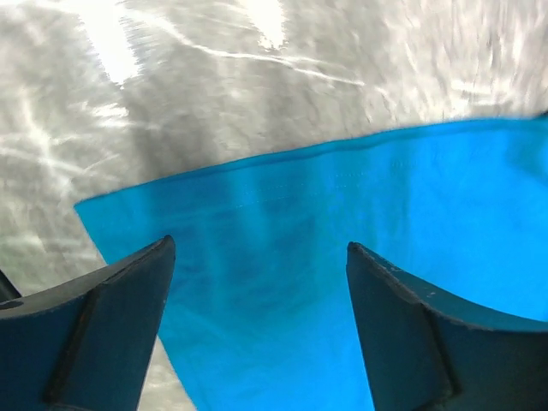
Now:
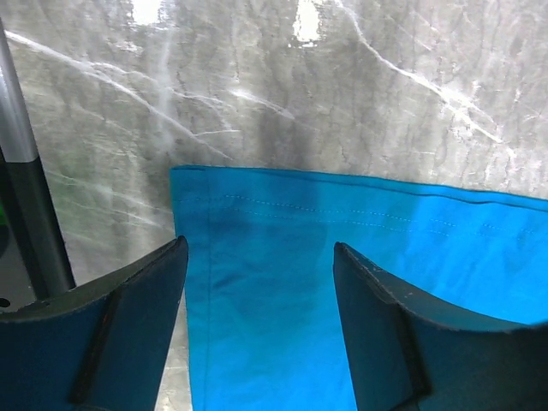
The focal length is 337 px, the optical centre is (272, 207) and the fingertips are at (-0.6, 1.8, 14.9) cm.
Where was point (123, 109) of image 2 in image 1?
[16, 167]
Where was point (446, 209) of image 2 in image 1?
[343, 162]
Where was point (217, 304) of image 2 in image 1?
[175, 312]
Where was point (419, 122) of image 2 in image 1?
[277, 93]
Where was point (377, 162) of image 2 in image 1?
[256, 140]
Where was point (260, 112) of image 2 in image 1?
[130, 132]
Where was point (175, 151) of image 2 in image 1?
[75, 189]
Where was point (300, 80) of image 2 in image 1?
[149, 94]
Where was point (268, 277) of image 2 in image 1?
[210, 275]
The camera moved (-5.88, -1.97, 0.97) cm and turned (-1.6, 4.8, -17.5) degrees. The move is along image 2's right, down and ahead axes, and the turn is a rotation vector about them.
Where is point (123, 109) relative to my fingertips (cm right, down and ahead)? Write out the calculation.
In image 1: (16, 167)
Lens distortion: small
Corrected for the turn = (16, 167) rotated by (1.6, -4.8, 17.5) degrees = (-5, 69)
Disparity in x = -5 - 123 = -128 px
Pixels from centre = -5 - 272 = -277 px
Depth = (focal length * move right - pixels from centre * move ahead) / disparity = (337 * (-5.88) - (-277) * 0.97) / (-128) = (-1981.56 - (-268.69)) / (-128) = -1712.87 / (-128) = 13.4 cm
Right of the camera = (x - centre x) * depth / focal length = (123 - 272) * 13.4 / 337 = -5.9 cm
Down from the camera = (y - centre y) * depth / focal length = (109 - 207) * 13.4 / 337 = -3.9 cm
From the fingertips = (right, down, depth) - fingertips = (-5.9, -3.9, 13.4) - (-0.6, 1.8, 14.9) = (-5.3, -5.7, -1.5) cm
Would the fingertips close on that exact spot? no
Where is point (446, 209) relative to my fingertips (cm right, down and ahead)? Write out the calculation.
In image 1: (343, 162)
Lens distortion: small
Corrected for the turn = (343, 162) rotated by (1.6, -4.8, 17.5) degrees = (326, 172)
Disparity in x = 326 - 446 = -120 px
Pixels from centre = 326 - 272 = 54 px
Depth = (focal length * move right - pixels from centre * move ahead) / disparity = (337 * (-5.88) - 54 * 0.97) / (-120) = (-1981.56 - 52.38) / (-120) = -2033.94 / (-120) = 16.9 cm
Right of the camera = (x - centre x) * depth / focal length = (446 - 272) * 16.9 / 337 = 8.7 cm
Down from the camera = (y - centre y) * depth / focal length = (209 - 207) * 16.9 / 337 = 0.1 cm
From the fingertips = (right, down, depth) - fingertips = (8.7, 0.1, 16.9) - (-0.6, 1.8, 14.9) = (9.3, -1.7, 2.0) cm
Would the fingertips close on that exact spot? no
